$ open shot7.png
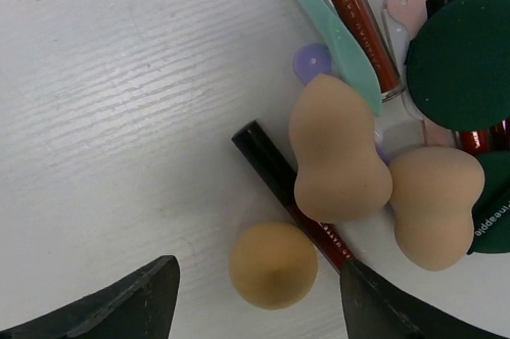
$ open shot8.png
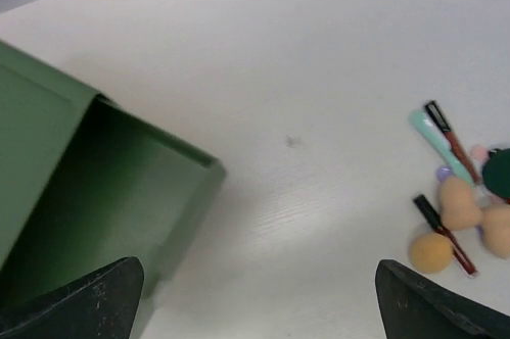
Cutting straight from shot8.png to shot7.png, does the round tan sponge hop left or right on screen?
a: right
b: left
b
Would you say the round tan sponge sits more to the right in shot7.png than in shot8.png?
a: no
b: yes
a
